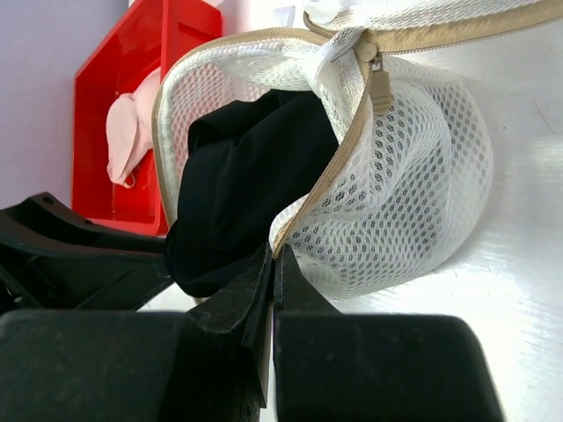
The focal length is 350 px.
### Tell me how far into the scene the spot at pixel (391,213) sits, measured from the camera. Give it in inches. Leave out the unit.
6

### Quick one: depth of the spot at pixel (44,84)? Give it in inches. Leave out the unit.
25

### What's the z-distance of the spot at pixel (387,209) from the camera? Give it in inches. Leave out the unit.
6

